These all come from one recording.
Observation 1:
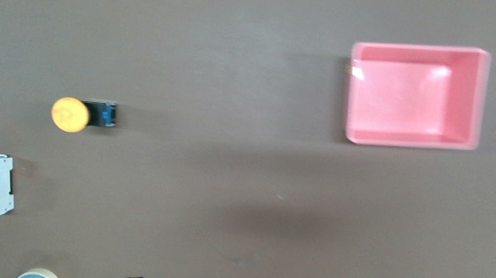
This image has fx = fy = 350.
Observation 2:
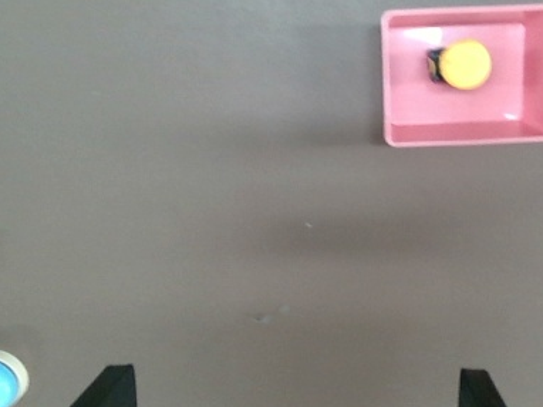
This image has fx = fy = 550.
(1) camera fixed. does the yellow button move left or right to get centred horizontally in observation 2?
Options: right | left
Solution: left
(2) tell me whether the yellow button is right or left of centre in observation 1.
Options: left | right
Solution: left
